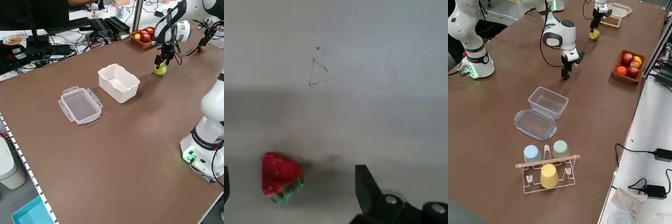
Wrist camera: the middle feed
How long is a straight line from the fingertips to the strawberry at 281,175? 0.011 metres
